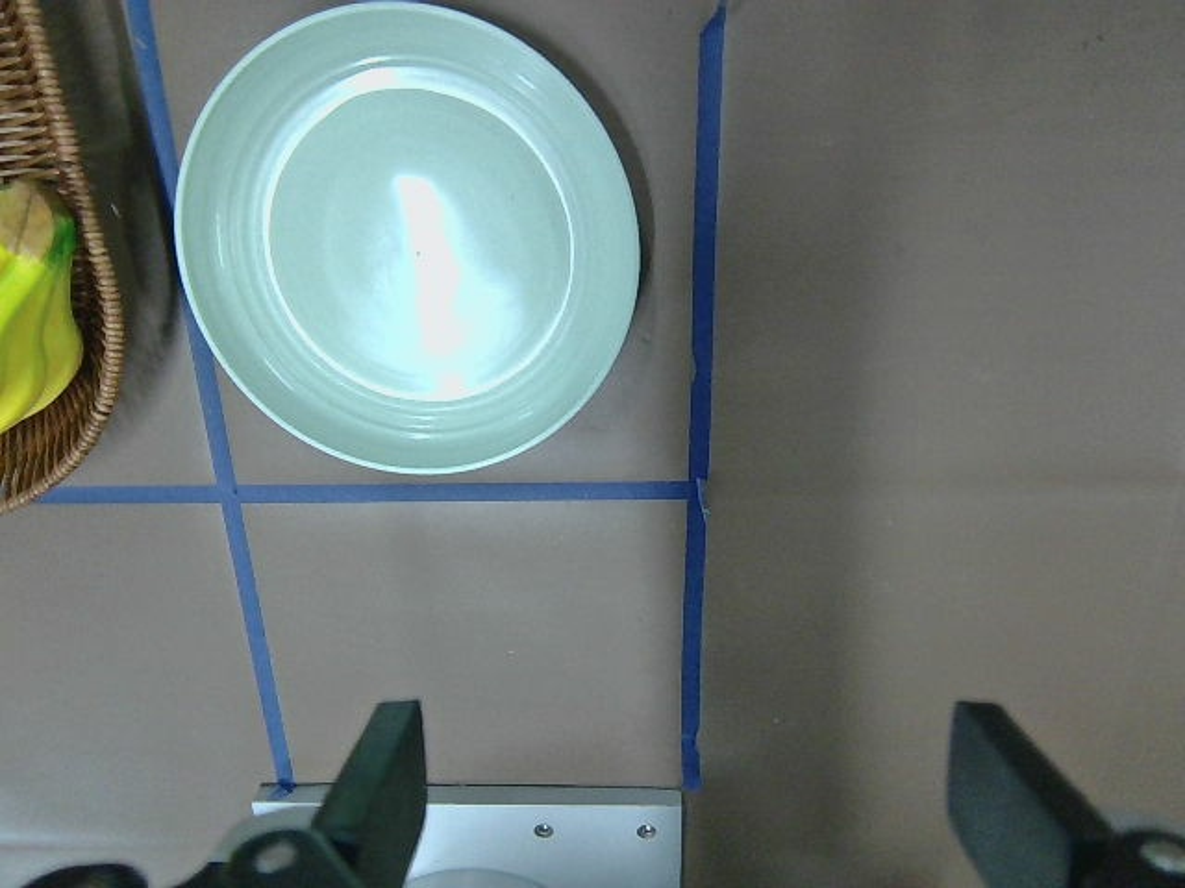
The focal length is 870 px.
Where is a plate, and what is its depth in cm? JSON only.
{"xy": [404, 232], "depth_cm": 38.1}
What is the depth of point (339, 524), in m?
0.44
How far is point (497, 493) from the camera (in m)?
0.43
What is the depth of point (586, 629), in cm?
46.3
